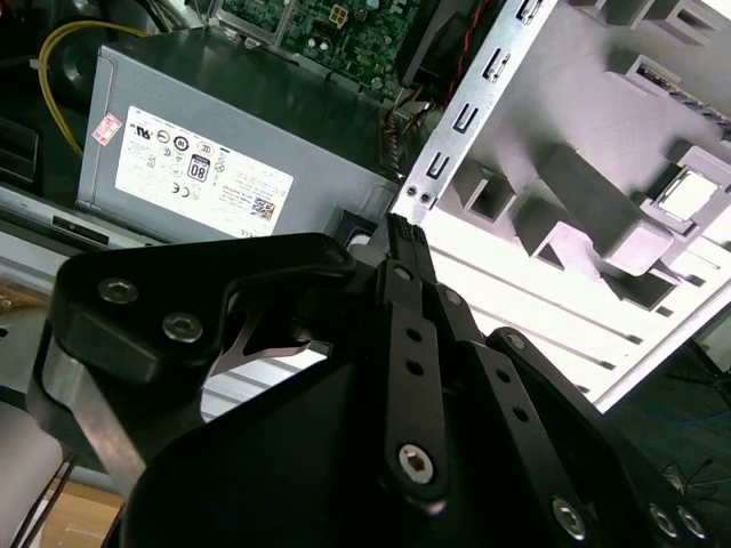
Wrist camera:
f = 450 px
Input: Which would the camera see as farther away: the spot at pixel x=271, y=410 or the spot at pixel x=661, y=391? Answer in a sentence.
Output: In terms of distance to the camera, between the spot at pixel x=271, y=410 and the spot at pixel x=661, y=391 the larger belongs to the spot at pixel x=661, y=391.
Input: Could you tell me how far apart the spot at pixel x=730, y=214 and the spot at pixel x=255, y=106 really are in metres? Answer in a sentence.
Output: As the crow flies, the spot at pixel x=730, y=214 to the spot at pixel x=255, y=106 is 0.402 m.
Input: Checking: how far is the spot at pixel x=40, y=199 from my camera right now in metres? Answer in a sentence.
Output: The spot at pixel x=40, y=199 is at a depth of 0.215 m.
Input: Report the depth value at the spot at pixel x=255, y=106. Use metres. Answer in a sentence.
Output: The camera is separated from the spot at pixel x=255, y=106 by 0.210 m.
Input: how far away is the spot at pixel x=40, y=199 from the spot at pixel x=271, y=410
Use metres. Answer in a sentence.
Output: Taking depth into account, the spot at pixel x=271, y=410 and the spot at pixel x=40, y=199 are 0.210 m apart.
